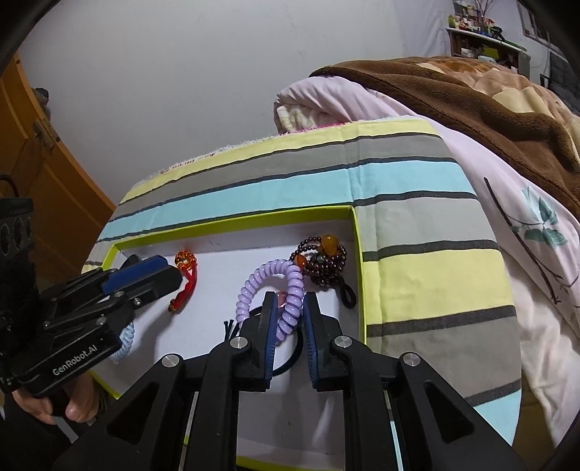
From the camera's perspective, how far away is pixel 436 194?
152mm

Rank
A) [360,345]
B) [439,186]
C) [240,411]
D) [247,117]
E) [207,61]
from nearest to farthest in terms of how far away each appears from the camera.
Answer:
[360,345], [240,411], [439,186], [207,61], [247,117]

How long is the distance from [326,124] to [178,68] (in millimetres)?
926

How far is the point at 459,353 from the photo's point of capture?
3.40 inches

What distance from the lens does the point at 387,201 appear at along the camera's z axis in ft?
0.540

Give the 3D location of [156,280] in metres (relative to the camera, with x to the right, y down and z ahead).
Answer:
(-0.088, 0.025, 0.129)

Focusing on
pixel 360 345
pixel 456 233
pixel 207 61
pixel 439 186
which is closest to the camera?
pixel 360 345

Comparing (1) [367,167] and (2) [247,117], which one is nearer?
(1) [367,167]

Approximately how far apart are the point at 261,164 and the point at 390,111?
0.251 m

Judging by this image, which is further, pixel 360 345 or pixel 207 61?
pixel 207 61

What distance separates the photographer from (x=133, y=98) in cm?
75.5

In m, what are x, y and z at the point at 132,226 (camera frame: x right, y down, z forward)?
(-0.249, -0.027, 0.294)

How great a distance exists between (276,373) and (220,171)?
25.5cm

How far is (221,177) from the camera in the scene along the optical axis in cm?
27.3

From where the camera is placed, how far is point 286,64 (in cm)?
91.5

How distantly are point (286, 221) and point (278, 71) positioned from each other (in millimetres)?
1198

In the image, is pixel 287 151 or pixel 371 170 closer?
pixel 371 170

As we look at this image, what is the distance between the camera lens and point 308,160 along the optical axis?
0.233m

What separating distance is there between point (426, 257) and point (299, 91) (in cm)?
49.9

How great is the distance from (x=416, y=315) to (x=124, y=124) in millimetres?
1377

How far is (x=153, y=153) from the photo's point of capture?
1.029 meters

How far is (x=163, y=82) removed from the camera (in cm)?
76.9

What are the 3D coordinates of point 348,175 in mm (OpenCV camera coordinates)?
(57, -64, 199)
